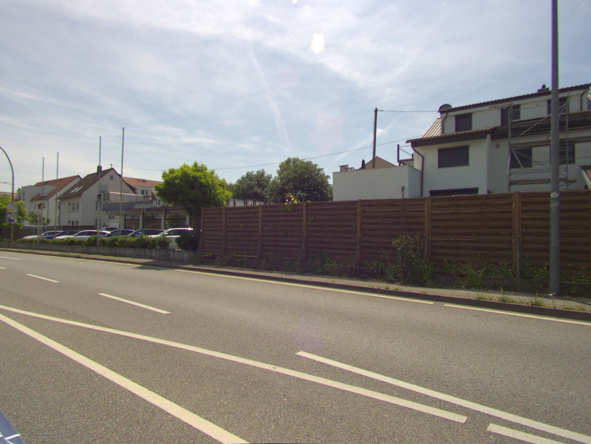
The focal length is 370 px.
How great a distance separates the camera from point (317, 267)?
10.9 meters

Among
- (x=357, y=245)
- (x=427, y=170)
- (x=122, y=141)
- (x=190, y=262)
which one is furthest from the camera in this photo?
(x=427, y=170)

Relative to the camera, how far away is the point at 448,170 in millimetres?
22705

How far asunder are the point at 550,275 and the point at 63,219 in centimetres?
6948

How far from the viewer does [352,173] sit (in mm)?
23574

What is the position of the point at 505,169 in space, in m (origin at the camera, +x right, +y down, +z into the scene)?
(12.56, -3.06, 22.87)

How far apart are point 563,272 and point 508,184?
17444 millimetres

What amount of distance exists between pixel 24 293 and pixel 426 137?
21.3m

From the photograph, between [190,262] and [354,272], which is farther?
[190,262]

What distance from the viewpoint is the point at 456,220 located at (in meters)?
9.02

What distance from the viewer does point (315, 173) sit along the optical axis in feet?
182

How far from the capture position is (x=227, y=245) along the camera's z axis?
45.1ft

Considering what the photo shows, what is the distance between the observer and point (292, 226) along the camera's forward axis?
11.9 meters

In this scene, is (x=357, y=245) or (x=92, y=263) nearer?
(x=357, y=245)

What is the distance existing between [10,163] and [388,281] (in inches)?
1443

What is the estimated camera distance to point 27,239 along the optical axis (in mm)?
33143

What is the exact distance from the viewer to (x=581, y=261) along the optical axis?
24.9ft

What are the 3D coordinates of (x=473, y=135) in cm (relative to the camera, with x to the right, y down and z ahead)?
(1001, -473, 2142)

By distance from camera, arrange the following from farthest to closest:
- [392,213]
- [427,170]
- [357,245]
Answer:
[427,170] → [357,245] → [392,213]

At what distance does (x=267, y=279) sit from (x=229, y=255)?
3822 millimetres

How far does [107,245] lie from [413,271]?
683 inches

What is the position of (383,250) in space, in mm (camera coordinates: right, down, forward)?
(2335, 751, 10036)

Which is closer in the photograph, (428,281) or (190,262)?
(428,281)
